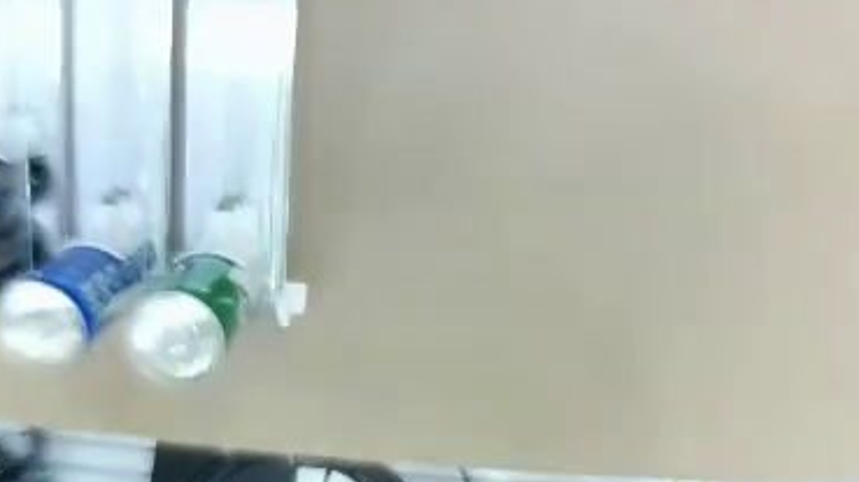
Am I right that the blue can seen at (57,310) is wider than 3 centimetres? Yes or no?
yes

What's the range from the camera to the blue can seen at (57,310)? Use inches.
Estimated at 16.8 inches.

